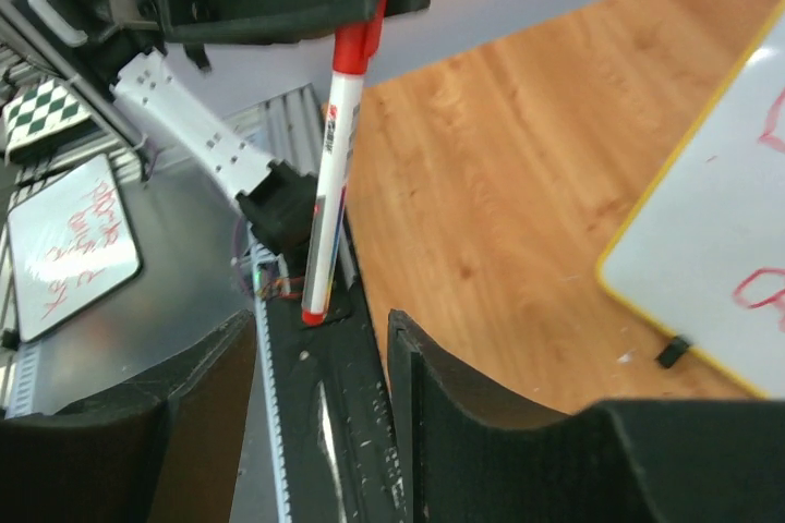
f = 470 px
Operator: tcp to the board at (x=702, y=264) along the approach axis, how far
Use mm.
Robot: 160 mm
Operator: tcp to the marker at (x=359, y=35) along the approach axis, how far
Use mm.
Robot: 54 mm
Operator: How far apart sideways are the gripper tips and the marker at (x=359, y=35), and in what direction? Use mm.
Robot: right: 11 mm
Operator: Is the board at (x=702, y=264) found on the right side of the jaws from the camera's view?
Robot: yes
